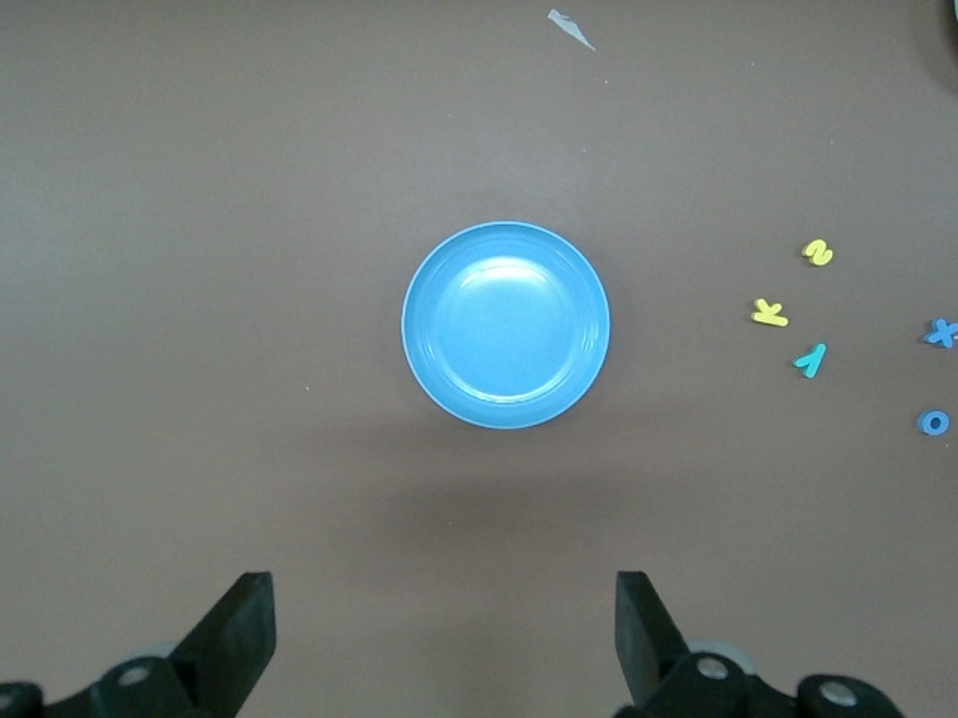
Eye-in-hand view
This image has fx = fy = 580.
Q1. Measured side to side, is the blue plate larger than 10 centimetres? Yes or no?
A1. Yes

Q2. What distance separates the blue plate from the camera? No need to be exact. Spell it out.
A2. Fifty-seven centimetres

